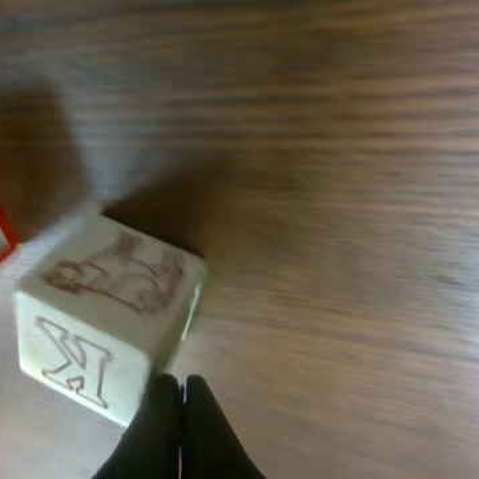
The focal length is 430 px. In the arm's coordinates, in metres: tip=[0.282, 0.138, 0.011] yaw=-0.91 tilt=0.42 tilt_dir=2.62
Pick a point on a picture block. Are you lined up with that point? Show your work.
Picture block: pixel (107, 298)
Where the gripper would land: (210, 330)
Offset right in the image ≈ -0.016 m
Offset up in the image ≈ 0.022 m
Image right, in the arm's axes = (cos(yaw), sin(yaw)) = (cos(-0.91), sin(-0.91)) = (0.614, -0.790)
Image up, in the arm's axes = (-sin(yaw), cos(yaw)) = (0.790, 0.614)
Move = offset right × image right + offset up × image up = -0.016 × (0.614, -0.790) + 0.022 × (0.790, 0.614) = (0.008, 0.026) m
Goal = tip + move = (0.282, 0.138) + (0.008, 0.026) = (0.290, 0.164) m
Length of the move = √(0.008² + 0.026²) = 0.027 m
Lined up (within 0.02 m)? 0.027 ≥ 0.02, so no
